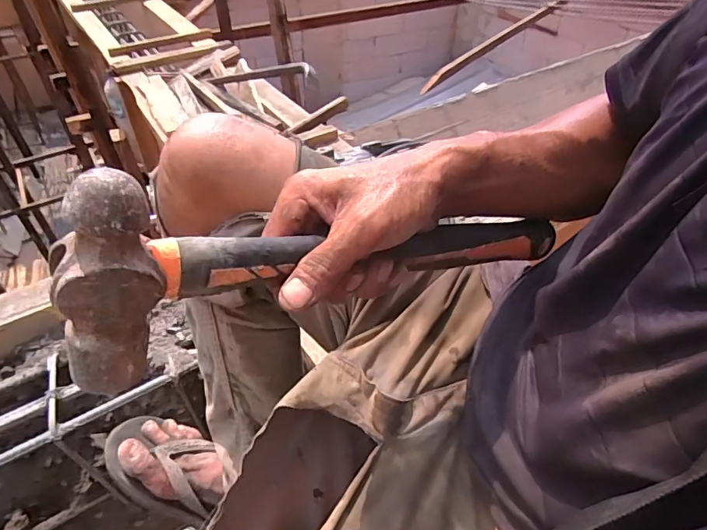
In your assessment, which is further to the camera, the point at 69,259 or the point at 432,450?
the point at 432,450

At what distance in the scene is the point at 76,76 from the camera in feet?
5.74

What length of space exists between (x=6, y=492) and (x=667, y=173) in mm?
853

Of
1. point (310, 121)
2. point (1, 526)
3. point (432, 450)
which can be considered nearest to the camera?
point (432, 450)

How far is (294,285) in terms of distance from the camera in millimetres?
256

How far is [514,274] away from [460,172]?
0.19m

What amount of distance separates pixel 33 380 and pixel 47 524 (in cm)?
21.2

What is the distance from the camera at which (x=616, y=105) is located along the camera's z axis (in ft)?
1.19

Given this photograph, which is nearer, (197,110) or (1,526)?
(1,526)

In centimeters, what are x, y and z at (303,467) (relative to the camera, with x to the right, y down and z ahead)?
(-4.6, 18.6, 42.1)

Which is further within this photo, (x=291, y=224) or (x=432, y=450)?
(x=432, y=450)

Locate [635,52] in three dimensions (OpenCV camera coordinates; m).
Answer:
(0.208, -0.157, 0.337)

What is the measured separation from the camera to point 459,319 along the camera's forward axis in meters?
0.44

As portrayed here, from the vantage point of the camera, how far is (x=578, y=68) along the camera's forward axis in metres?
1.45

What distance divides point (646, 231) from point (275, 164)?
269 millimetres

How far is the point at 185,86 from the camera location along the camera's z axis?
3.761 feet

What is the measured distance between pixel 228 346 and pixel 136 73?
1122 millimetres

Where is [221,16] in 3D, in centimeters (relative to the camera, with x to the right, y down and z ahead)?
(-64.4, -121.2, 223.1)

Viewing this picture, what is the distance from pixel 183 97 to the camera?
113.0cm

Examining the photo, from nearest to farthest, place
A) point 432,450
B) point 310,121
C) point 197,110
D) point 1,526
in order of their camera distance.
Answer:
1. point 432,450
2. point 1,526
3. point 310,121
4. point 197,110

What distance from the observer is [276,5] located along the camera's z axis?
4.881 feet

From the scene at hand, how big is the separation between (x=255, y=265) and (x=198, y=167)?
16.0 centimetres

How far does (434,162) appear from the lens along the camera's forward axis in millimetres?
289
